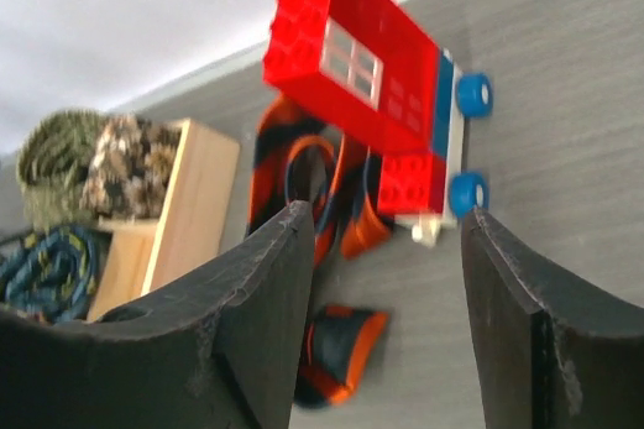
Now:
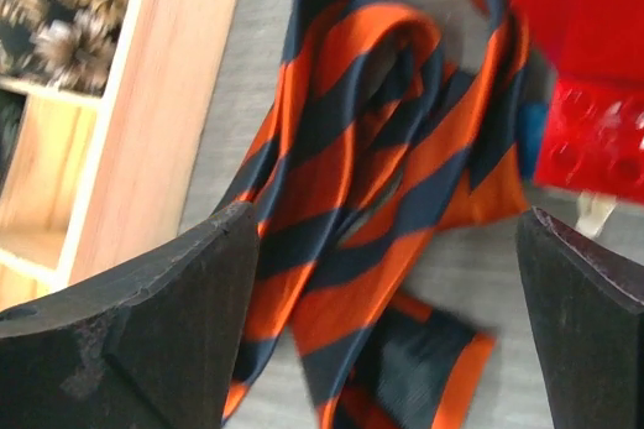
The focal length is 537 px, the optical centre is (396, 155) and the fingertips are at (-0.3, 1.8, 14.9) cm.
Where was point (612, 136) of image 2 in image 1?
[416, 182]
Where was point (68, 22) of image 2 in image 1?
[141, 178]
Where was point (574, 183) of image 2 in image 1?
[401, 210]
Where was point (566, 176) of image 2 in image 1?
[396, 207]
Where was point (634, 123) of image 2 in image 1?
[422, 173]
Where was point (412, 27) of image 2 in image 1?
[320, 149]
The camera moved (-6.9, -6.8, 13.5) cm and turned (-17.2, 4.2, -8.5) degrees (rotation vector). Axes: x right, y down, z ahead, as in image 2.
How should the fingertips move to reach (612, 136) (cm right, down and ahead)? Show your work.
Match in image 1: (416, 182)
Lens distortion: small
Corrected for the turn = (416, 182) rotated by (17.2, -4.2, 8.5) degrees = (384, 18)
Parallax in x = 384 − 612 = -228 px
Pixels from centre = 384 − 396 = -12 px
Depth = (focal length × move right − pixels from centre × move ahead) / parallax = (537 × (-6.9) − (-12) × 13.5) / (-228) = (-3705.3 − (-162)) / (-228) = -3543.3 / (-228) = 15.5 cm
Right of the camera = (x − centre x) × depth / focal length = (612 − 396) × 15.5 / 537 = 6.2 cm
Down from the camera = (y − centre y) × depth / focal length = (136 − 155) × 15.5 / 537 = -0.5 cm
Offset = (right, down, depth) − fingertips = (6.2, -0.5, 15.5) − (-0.3, 1.8, 14.9) = (6.5, -2.3, 0.6) cm
Between the fingers? no
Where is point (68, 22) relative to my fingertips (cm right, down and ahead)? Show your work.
Match in image 1: (141, 178)
Lens distortion: small
Corrected for the turn = (141, 178) rotated by (17.2, -4.2, 8.5) degrees = (90, -34)
Parallax in y = -34 − 22 = -56 px
Pixels from centre = -34 − 155 = -189 px
Depth = (focal length × move down − pixels from centre × move ahead) / parallax = (537 × (-6.8) − (-189) × 13.5) / (-56) = (-3651.6 − (-2551.5)) / (-56) = -1100.1 / (-56) = 19.6 cm
Right of the camera = (x − centre x) × depth / focal length = (68 − 396) × 19.6 / 537 = -12.0 cm
Down from the camera = (y − centre y) × depth / focal length = (22 − 155) × 19.6 / 537 = -4.9 cm
Offset = (right, down, depth) − fingertips = (-12.0, -4.9, 19.6) − (-0.3, 1.8, 14.9) = (-11.7, -6.7, 4.7) cm
Between the fingers? no
